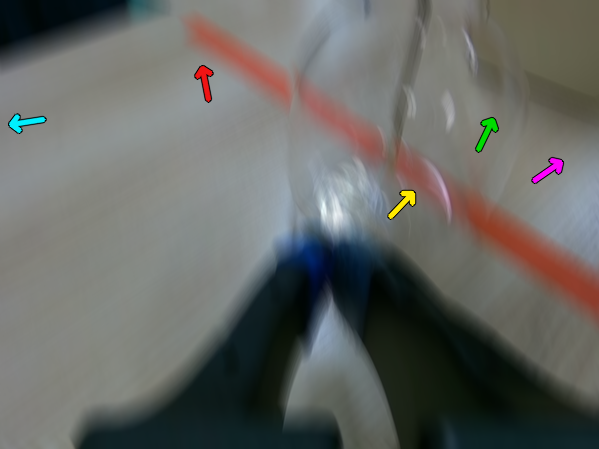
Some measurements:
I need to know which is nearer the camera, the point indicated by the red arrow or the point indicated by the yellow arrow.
The point indicated by the yellow arrow.

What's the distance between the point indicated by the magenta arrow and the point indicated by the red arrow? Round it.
0.25 meters.

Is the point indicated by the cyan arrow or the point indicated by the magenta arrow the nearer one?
The point indicated by the magenta arrow.

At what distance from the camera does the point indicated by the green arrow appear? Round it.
0.23 meters.

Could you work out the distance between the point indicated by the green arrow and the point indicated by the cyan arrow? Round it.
0.32 meters.

